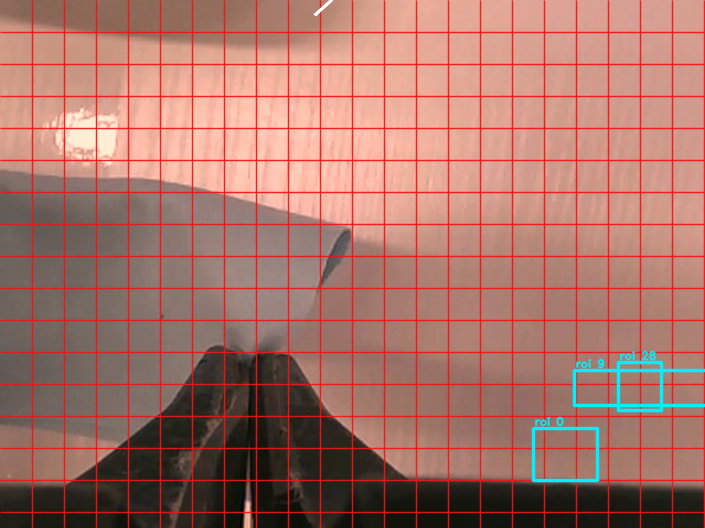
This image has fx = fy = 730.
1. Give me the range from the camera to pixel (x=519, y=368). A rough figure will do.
0.22 metres.
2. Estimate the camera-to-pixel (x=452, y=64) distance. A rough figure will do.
0.21 metres.
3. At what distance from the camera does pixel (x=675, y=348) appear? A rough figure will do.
0.21 metres.
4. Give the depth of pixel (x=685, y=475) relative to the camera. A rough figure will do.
0.21 metres.
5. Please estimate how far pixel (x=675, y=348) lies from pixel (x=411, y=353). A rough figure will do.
0.07 metres.
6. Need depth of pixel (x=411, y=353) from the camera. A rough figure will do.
0.22 metres.
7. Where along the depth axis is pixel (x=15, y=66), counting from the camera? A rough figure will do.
0.22 metres.
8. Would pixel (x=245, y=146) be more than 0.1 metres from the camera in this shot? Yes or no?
Yes.
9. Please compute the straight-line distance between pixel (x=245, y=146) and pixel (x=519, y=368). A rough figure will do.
0.10 metres.
